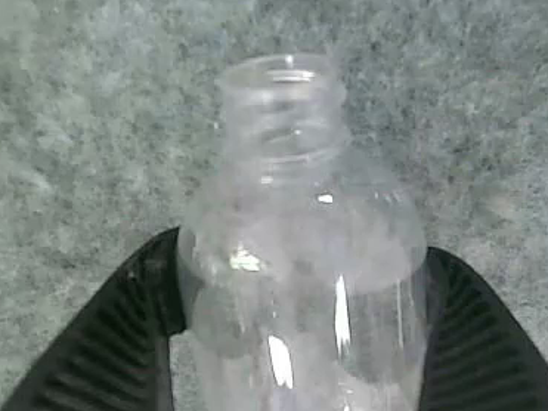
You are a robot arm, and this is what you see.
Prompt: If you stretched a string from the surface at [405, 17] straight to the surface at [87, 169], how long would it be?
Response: Best guess: 2.8 inches.

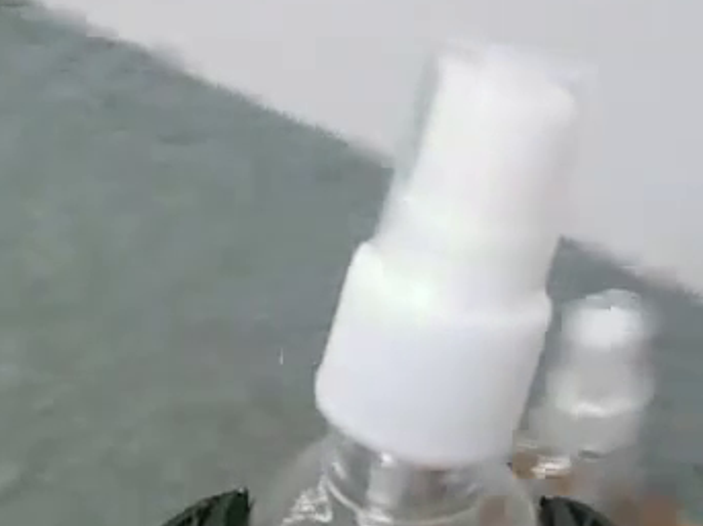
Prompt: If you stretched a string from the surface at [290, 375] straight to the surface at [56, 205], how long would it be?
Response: Best guess: 5.1 inches.

